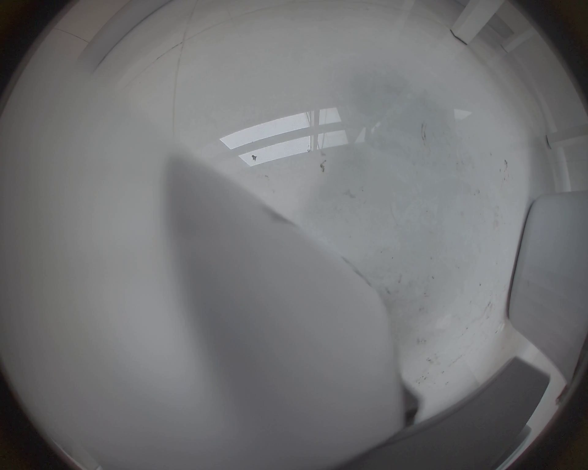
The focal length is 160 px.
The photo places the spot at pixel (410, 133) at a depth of 9.6 centimeters.
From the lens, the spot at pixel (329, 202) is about 11.4 centimeters away.
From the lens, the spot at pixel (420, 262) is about 10.4 centimeters away.
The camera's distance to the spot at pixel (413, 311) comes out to 10.6 centimeters.
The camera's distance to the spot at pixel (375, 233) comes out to 10.9 centimeters.
